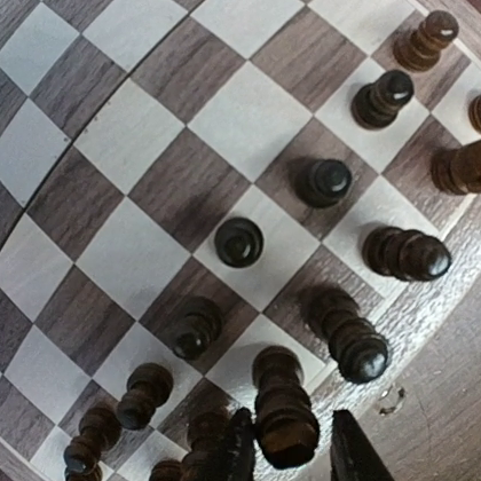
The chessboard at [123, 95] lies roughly 11.7 cm from the fingertips.
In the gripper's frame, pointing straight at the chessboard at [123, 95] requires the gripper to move up.
